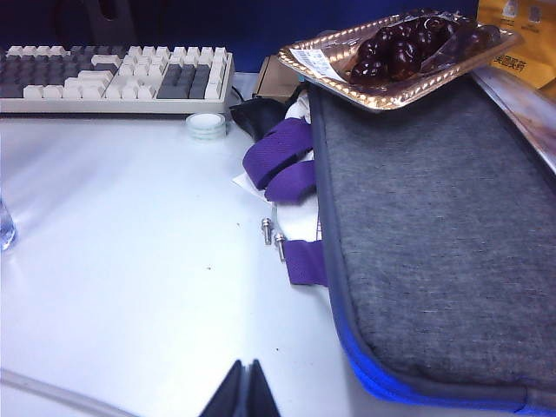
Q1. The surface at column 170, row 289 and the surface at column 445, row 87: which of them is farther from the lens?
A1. My answer is the surface at column 445, row 87.

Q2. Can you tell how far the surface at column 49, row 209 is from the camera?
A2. I'd estimate 35.6 cm.

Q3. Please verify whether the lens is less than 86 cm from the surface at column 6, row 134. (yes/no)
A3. Yes

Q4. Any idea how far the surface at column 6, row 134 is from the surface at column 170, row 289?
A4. It's about 34.4 cm.

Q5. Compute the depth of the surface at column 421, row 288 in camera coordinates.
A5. 19.9 cm.

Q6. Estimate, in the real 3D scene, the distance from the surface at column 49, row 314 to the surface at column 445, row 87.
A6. It comes to 37.7 cm.

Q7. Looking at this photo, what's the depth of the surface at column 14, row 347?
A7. It's 24.3 cm away.

